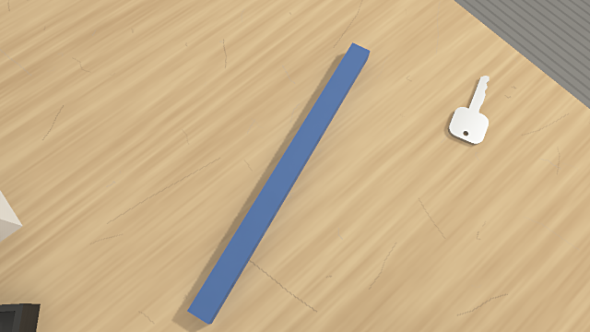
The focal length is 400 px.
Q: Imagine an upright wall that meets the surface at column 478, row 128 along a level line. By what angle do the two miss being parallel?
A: 90°
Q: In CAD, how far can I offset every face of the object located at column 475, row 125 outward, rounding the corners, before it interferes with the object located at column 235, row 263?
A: 75 millimetres
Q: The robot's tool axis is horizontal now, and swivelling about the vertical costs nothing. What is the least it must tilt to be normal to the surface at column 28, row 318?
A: 0°
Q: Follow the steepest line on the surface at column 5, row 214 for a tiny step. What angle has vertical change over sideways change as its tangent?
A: 90°
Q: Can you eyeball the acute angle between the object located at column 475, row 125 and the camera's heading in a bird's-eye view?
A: 25°
